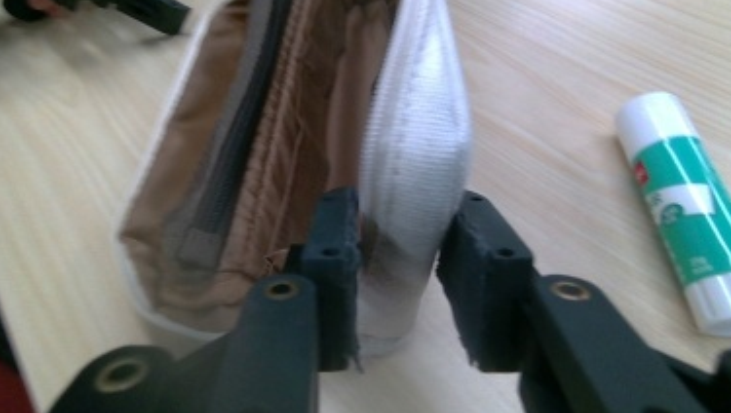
Pick the nearer of the point at (x=344, y=392) and the point at (x=88, y=154).
I'd say the point at (x=344, y=392).
distance the point at (x=652, y=37) and the point at (x=379, y=300)
I get 23.5 cm.
Would the point at (x=486, y=131) be more than 29 cm from the camera in this shot?
nope
Distance of the point at (x=652, y=37) from the lens?
Around 23.7 cm.
Please report the distance between the lens and the point at (x=379, y=300).
The depth is 11.4 cm.
